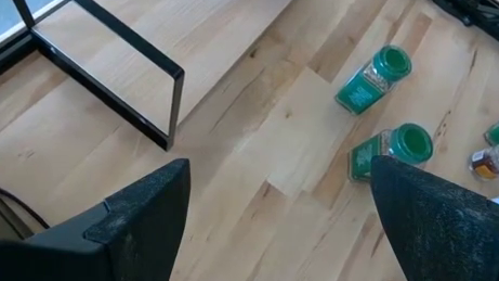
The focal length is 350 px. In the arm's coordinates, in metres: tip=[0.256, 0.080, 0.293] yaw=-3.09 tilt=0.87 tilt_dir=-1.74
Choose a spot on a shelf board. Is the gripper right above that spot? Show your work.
Shelf board: at (210, 32)
Spot straight below the gripper: (185, 260)
Gap right in the image ≈ 0.007 m
Gap up in the image ≈ 0.263 m
Image right, in the arm's axes = (cos(yaw), sin(yaw)) = (cos(-3.09), sin(-3.09)) = (-0.999, -0.052)
Image up, in the arm's axes = (-sin(yaw), cos(yaw)) = (0.052, -0.999)
Move = gap right * image right + gap up * image up = 0.007 * (-0.999, -0.052) + 0.263 * (0.052, -0.999) = (0.007, -0.263) m
New position = tip + move = (0.256, 0.080) + (0.007, -0.263) = (0.263, -0.183) m
Length of the move = sqrt(0.007^2 + (-0.263)^2) = 0.263 m
Lined up (within 0.02 m)? 0.263 >= 0.02, so no
